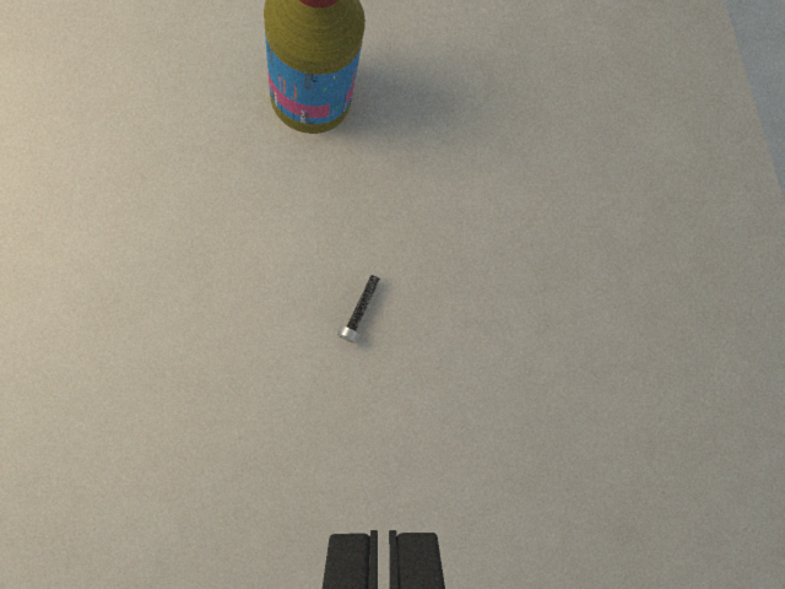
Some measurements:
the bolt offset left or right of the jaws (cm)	1.6 left
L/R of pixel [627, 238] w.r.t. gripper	right
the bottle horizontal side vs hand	left
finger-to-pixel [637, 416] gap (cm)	35.3
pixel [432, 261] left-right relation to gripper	right
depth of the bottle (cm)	34.2
